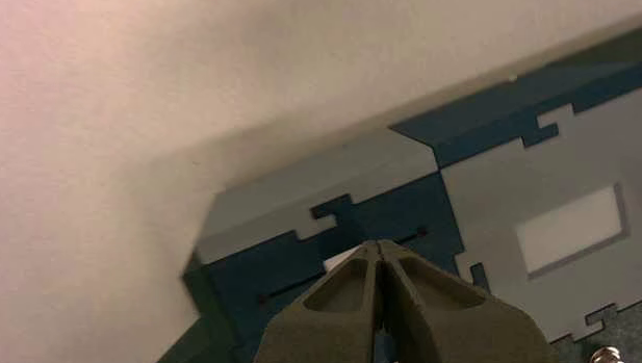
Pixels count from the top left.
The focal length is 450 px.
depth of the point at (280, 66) 9.6in.
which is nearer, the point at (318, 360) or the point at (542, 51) The point at (318, 360).
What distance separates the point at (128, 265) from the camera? 10.2in.
